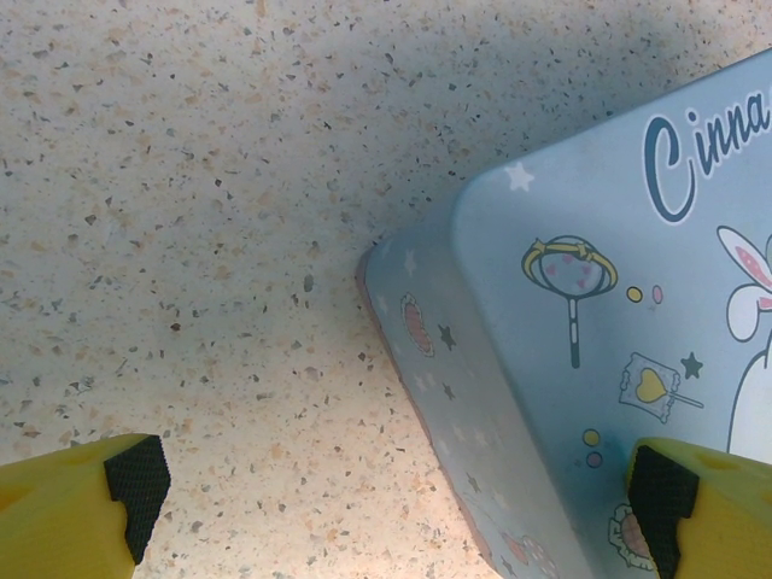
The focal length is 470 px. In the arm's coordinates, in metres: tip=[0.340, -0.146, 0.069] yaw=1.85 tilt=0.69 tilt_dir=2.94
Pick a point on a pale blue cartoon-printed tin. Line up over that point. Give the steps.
Pale blue cartoon-printed tin: pixel (572, 313)
Spot straight below the gripper: (326, 418)
Error right in the picture: about 0.031 m
Error up in the picture: about 0.030 m
Picture right, in the arm's axes = (cos(yaw), sin(yaw)) = (cos(1.85), sin(1.85)) = (-0.276, 0.961)
Picture up, in the arm's axes = (-sin(yaw), cos(yaw)) = (-0.961, -0.276)
Move = error right * picture right + error up * picture up = 0.031 * (-0.276, 0.961) + 0.030 * (-0.961, -0.276) = (-0.037, 0.022) m
Target = tip + move = (0.340, -0.146) + (-0.037, 0.022) = (0.303, -0.124) m
Length of the move = sqrt((-0.037)^2 + 0.022^2) = 0.043 m
Lined up already (within 0.02 m)? 0.043 >= 0.02, so no
